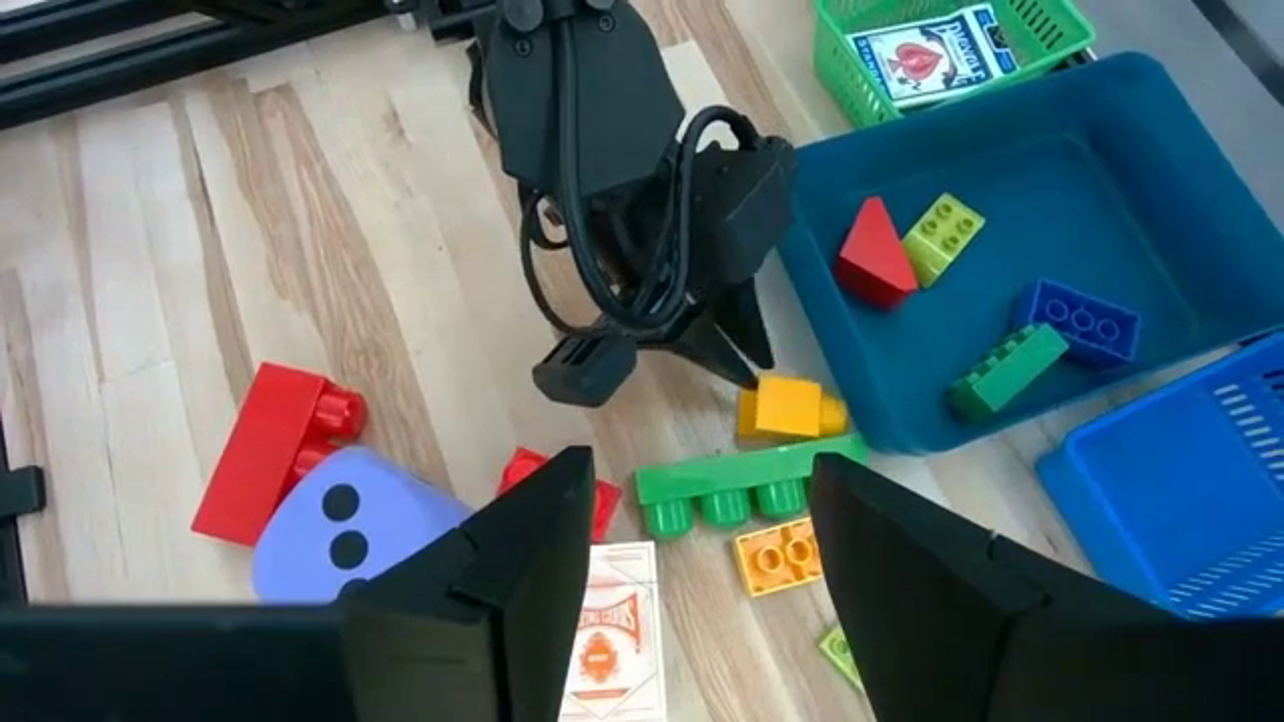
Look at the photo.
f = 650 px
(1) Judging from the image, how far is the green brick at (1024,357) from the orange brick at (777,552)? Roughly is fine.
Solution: 7 inches
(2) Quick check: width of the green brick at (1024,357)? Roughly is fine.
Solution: 1 inch
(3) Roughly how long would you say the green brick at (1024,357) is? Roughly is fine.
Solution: 3 inches
